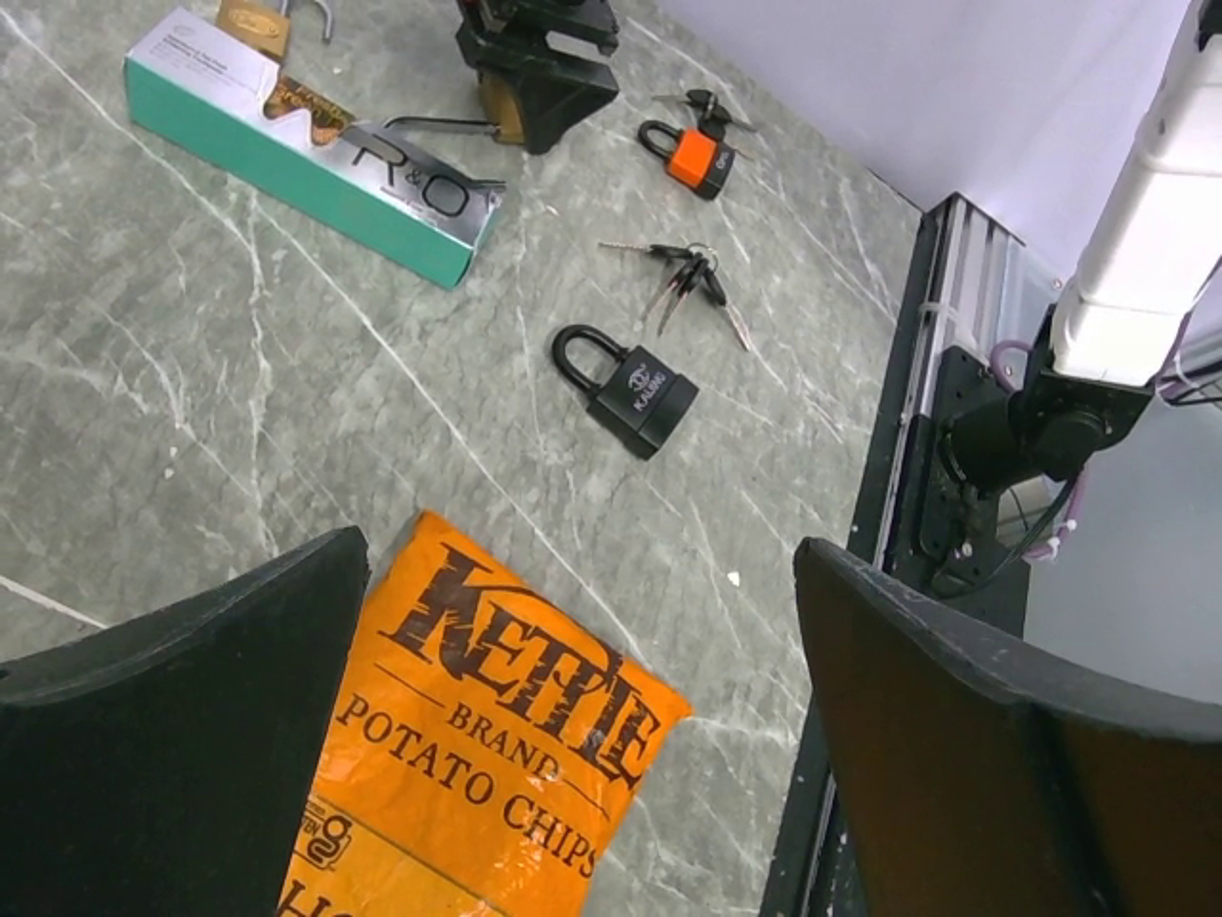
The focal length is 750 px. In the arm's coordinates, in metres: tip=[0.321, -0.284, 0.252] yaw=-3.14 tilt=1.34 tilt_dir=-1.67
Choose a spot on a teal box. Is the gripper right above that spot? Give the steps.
Teal box: pixel (201, 86)
Going straight down, the gripper lands at: (399, 688)
Gap right in the image ≈ -0.139 m
Gap up in the image ≈ 0.273 m
Image right, in the arm's axes = (cos(yaw), sin(yaw)) = (cos(-3.14), sin(-3.14)) = (-1.000, -0.002)
Image up, in the arm's axes = (-sin(yaw), cos(yaw)) = (0.002, -1.000)
Move = gap right × image right + gap up × image up = -0.139 × (-1.000, -0.002) + 0.273 × (0.002, -1.000) = (0.140, -0.273) m
Target = tip + move = (0.321, -0.284) + (0.140, -0.273) = (0.461, -0.557) m
Distance to move = √(0.140² + (-0.273)²) = 0.307 m
Lined up (within 0.02 m)? 0.307 ≥ 0.02, so no
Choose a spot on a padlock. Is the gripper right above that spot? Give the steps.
Padlock: pixel (642, 402)
Going straight down, the gripper lands at: (399, 688)
Gap right in the image ≈ 0.116 m
Gap up in the image ≈ 0.169 m
Image right, in the arm's axes = (cos(yaw), sin(yaw)) = (cos(-3.14), sin(-3.14)) = (-1.000, -0.002)
Image up, in the arm's axes = (-sin(yaw), cos(yaw)) = (0.002, -1.000)
Move = gap right × image right + gap up × image up = 0.116 × (-1.000, -0.002) + 0.169 × (0.002, -1.000) = (-0.116, -0.169) m
Target = tip + move = (0.321, -0.284) + (-0.116, -0.169) = (0.205, -0.453) m
Distance to move = √((-0.116)² + (-0.169)²) = 0.205 m
Lined up (within 0.02 m)? 0.205 ≥ 0.02, so no
